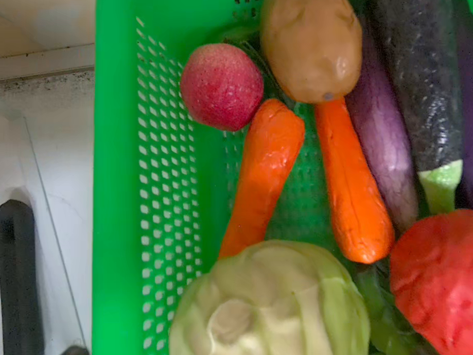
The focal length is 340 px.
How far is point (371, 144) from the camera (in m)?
0.21
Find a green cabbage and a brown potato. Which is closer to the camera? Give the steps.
Green cabbage: at (270, 323), depth ≈ 13.7 cm
Brown potato: at (311, 30), depth ≈ 19.4 cm
Comparison: 13.7 < 19.4
Closer: green cabbage
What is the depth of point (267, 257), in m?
0.15
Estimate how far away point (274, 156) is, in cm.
21.3
